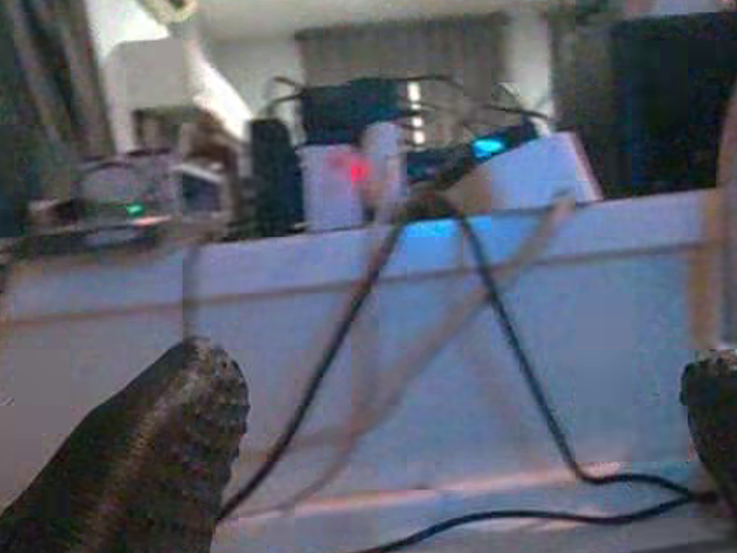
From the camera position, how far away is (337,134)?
1.835ft

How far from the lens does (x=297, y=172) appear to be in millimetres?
568

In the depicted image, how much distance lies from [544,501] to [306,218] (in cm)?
28.4

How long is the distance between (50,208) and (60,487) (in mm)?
584

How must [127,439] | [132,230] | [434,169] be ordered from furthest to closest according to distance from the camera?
[434,169], [132,230], [127,439]

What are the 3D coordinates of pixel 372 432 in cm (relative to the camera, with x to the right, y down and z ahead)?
(0.4, 11.7, 51.6)

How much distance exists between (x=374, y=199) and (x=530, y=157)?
0.12 m

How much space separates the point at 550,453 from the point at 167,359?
474mm

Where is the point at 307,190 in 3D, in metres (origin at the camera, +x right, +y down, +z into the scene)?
(-0.047, -0.065, 0.565)

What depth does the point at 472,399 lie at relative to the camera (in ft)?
1.68

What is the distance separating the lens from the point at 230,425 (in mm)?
97

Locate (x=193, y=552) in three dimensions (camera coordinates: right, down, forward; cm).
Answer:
(-2.1, 3.3, 8.3)

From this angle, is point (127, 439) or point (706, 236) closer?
point (127, 439)

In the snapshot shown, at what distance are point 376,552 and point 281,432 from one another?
0.11 meters

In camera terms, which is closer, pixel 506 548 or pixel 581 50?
pixel 506 548

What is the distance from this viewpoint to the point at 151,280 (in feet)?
1.62

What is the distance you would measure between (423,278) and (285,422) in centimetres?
14.3

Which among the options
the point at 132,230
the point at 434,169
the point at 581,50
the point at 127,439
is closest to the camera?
the point at 127,439

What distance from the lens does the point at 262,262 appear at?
0.49m

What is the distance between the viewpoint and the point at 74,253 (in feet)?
1.49

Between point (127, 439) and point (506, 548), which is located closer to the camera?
point (127, 439)

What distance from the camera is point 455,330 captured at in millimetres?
505

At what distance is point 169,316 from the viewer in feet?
1.64
